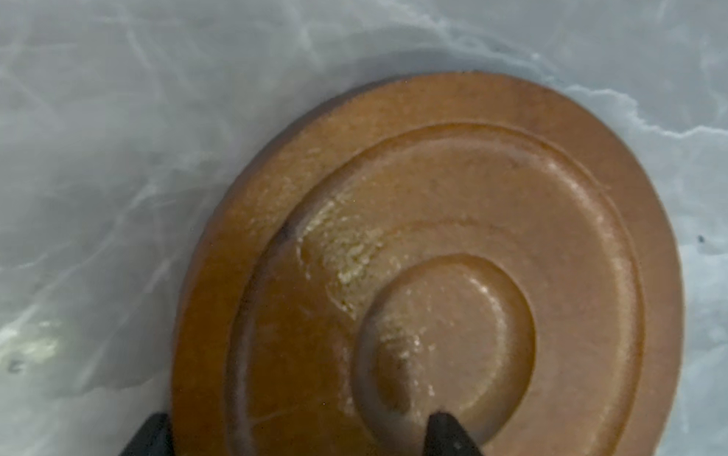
[request] Which object has the greater depth, the dark-brown wooden coaster at pixel (452, 263) or the surface at (15, 285)? Reply in plain English.
[reply] Farther: the dark-brown wooden coaster at pixel (452, 263)
[request] distance from the dark-brown wooden coaster at pixel (452, 263) to the surface at (188, 370)? Roughly is fine. Reply in plain English.
[reply] My estimate is 53 mm.
[request] What's the distance to the surface at (389, 326) from the camera position? Roughly is fine. Reply in plain English.
[reply] The camera is 102 mm from the surface at (389, 326).
[request] Checking: how far is the surface at (389, 326) from the surface at (449, 35)? Roughly is fine. Reply in plain English.
[reply] Straight line: 56 mm.
[request] The surface at (581, 280): more than 300 mm from the lens or not?
[reply] No.
[request] The surface at (449, 35) is how far from the camera? Roughly is fine. Reply in plain English.
[reply] 102 mm or so.
